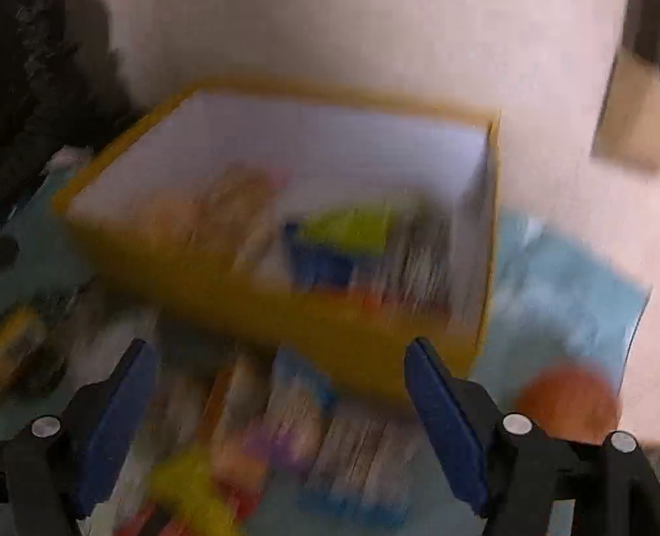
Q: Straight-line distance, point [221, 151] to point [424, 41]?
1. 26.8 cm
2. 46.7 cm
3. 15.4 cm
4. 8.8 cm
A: 1.
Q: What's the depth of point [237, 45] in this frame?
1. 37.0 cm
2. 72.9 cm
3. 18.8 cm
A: 1.
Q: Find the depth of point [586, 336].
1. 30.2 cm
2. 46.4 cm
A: 1.
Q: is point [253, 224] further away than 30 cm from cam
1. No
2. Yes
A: 2.
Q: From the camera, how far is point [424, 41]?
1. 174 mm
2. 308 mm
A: 2.
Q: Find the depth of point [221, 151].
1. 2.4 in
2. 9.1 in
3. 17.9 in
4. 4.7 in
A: 3.
